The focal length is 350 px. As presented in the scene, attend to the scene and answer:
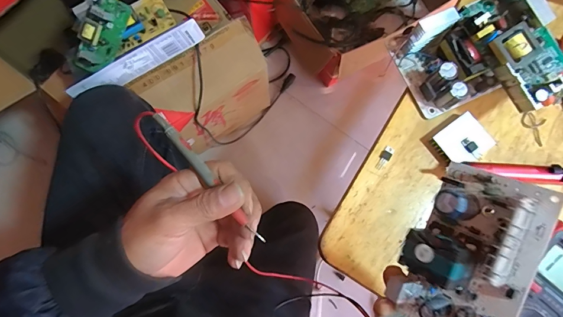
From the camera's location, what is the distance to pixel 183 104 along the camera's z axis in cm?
67.2

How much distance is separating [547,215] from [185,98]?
1.921 ft

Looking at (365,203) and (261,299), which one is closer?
(365,203)

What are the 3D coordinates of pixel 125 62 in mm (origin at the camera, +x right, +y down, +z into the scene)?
(-253, -154, 571)

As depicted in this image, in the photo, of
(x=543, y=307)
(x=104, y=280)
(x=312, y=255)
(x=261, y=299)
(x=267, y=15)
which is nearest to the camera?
(x=104, y=280)

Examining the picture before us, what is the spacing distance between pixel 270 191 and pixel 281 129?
0.177 meters

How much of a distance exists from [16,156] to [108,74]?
619mm

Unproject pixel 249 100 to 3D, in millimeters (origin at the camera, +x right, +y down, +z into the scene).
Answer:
(-77, -137, 842)

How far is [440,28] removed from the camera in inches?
15.15

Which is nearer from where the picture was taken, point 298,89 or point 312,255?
point 312,255

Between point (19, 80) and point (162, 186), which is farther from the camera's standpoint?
point (19, 80)

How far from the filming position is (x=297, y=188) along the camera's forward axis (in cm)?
99.1

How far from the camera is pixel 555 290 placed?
0.339 meters

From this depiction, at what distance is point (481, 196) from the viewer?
0.801ft

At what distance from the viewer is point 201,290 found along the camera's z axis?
0.537 meters

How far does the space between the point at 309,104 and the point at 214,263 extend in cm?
59.0

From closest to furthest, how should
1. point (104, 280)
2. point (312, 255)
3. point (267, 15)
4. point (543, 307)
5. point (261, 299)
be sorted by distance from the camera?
point (104, 280)
point (543, 307)
point (261, 299)
point (312, 255)
point (267, 15)

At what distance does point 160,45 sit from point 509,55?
0.486 meters

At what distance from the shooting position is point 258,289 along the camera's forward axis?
1.836 feet

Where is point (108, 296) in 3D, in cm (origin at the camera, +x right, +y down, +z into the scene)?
(-14.3, 11.3, 29.1)

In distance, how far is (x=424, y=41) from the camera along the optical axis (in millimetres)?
399

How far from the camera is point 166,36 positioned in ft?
1.859

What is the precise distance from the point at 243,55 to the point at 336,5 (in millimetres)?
450
